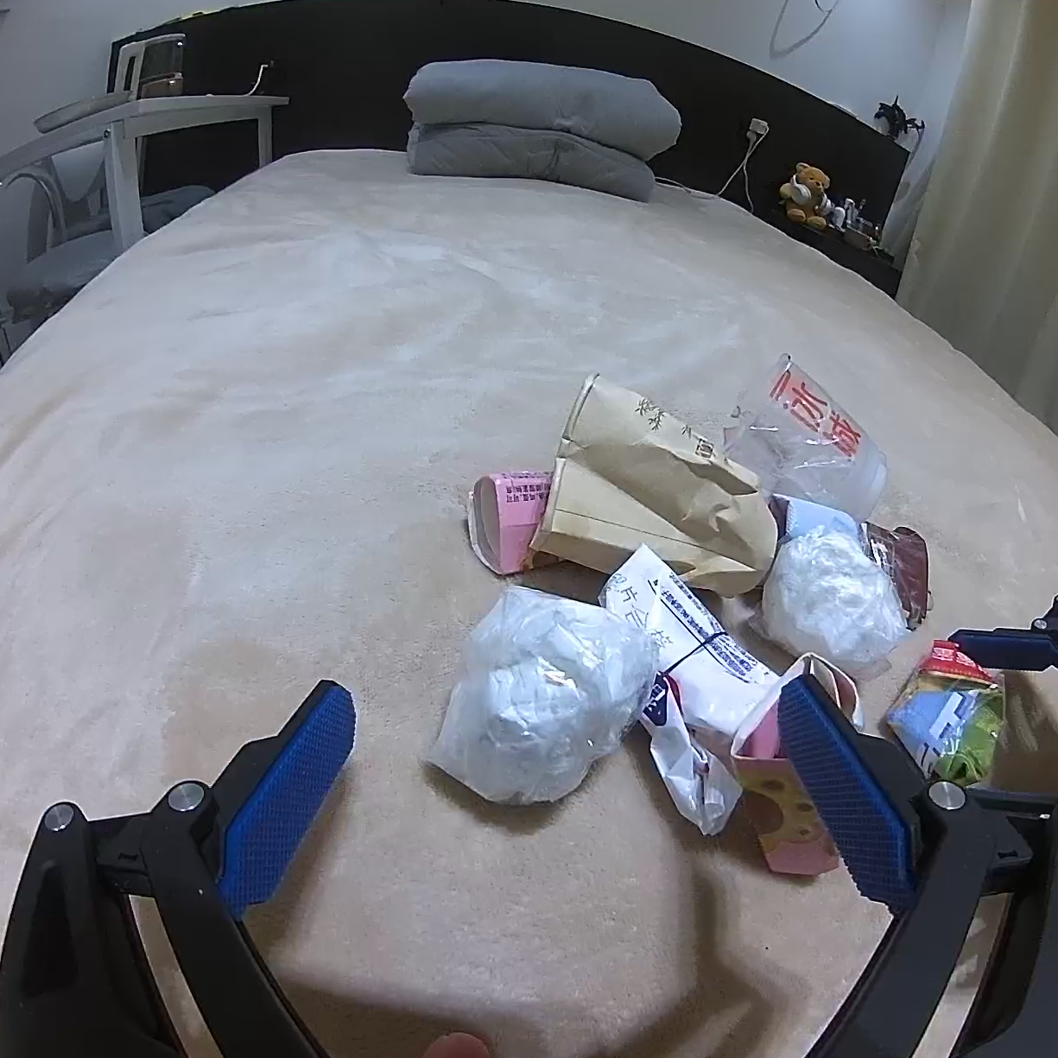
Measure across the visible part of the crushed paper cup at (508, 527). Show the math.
True span: about 3.6 cm
Endpoints: (508, 472), (509, 573)
Span in the image = sqrt((509 - 508)^2 + (573 - 472)^2) = 101 px
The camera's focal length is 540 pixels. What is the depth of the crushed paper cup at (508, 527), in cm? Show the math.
Distance = focal length * true span / span in the image = 540 * 3.6 / 101 = 19.2 cm
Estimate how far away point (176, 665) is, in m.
0.126
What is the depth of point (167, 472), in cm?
18.9
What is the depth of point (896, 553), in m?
0.231
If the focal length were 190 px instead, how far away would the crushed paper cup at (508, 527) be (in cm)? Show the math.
Distance = focal length * true span / span in the image = 190 * 3.6 / 101 = 6.8 cm
